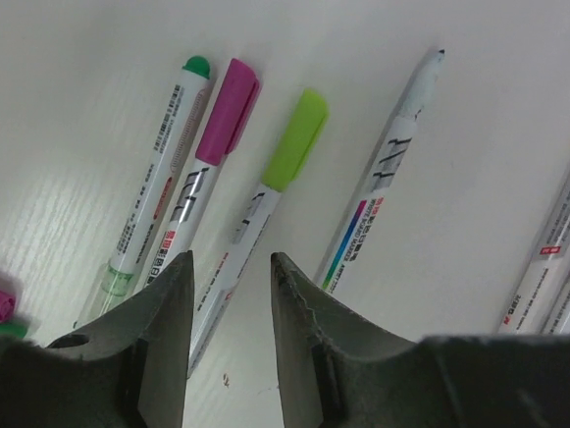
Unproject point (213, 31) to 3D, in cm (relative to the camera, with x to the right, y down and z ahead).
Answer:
(-2.9, -7.3, 16.7)

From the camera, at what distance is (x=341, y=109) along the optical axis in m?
0.181

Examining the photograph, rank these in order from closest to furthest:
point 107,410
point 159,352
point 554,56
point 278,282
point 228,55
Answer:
point 107,410 → point 159,352 → point 278,282 → point 228,55 → point 554,56

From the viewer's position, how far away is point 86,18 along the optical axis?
158 millimetres

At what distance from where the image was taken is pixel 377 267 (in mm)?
197

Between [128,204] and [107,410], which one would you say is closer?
[107,410]

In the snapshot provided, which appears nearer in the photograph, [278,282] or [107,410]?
[107,410]

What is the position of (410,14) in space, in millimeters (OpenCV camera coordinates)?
(50, -81, 179)

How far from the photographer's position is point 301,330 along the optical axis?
3.35 inches

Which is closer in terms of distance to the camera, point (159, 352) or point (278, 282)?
point (159, 352)

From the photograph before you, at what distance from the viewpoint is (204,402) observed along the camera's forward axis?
19.6 cm

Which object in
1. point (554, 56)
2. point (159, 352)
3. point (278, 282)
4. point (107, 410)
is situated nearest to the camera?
point (107, 410)

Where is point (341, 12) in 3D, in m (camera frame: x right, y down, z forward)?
(0.022, -0.081, 0.174)

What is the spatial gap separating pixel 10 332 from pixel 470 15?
0.234m

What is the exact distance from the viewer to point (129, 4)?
0.525 feet

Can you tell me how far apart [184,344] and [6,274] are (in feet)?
0.352

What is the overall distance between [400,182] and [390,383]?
15.4cm

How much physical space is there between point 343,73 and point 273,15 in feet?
0.121

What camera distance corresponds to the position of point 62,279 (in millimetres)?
175

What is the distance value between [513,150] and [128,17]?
6.78 inches

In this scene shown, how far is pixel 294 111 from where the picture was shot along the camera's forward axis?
0.567 feet

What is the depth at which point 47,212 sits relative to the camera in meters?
0.169

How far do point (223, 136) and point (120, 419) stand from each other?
125 mm
